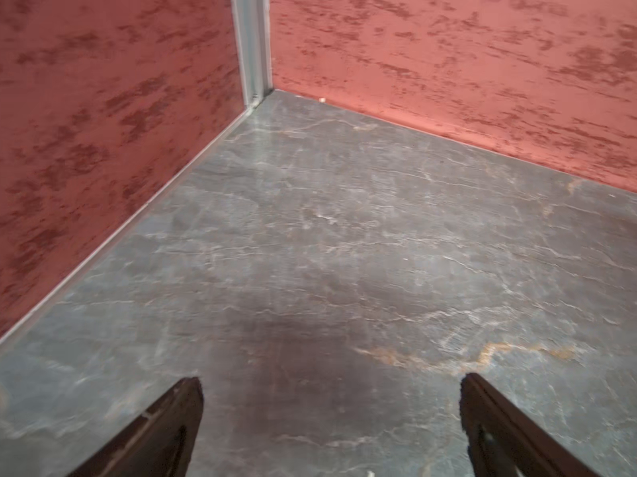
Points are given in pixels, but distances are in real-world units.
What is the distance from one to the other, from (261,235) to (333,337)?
0.11m

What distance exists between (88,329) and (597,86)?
1.795 ft

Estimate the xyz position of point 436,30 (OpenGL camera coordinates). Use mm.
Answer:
(145, 240, -320)

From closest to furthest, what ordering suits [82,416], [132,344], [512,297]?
[82,416], [132,344], [512,297]

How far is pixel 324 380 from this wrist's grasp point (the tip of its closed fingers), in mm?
92

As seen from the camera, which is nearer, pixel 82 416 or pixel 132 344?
pixel 82 416

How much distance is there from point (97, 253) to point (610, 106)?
601mm

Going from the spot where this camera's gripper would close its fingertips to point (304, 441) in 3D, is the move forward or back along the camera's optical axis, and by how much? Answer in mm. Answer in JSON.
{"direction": "forward", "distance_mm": 64}

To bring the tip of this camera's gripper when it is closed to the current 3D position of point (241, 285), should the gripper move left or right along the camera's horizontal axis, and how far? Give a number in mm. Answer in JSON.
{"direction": "left", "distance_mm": 65}

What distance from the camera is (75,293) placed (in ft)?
0.67

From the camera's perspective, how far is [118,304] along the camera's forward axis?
0.658 ft

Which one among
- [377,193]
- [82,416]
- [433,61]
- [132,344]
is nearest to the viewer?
[82,416]

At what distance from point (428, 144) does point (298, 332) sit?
289 millimetres

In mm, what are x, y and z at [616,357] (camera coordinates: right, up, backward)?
(235, -88, -201)

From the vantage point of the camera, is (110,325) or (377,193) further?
(377,193)

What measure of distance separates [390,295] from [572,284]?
0.18 m

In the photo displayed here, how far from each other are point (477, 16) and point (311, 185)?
0.27 meters

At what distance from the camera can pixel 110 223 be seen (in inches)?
11.29

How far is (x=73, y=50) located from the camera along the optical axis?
0.21 m

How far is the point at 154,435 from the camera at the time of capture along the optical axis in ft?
0.24

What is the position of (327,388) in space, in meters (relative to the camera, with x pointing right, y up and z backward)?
(0.007, -0.092, -0.176)

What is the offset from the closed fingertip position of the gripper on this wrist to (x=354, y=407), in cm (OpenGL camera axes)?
(1.9, -5.1, -7.5)

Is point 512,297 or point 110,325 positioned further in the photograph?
point 512,297

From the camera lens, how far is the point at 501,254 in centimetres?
25.2

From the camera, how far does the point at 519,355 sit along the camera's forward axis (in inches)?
7.75

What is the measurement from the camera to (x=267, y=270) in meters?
0.23

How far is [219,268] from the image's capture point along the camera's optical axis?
22.3cm
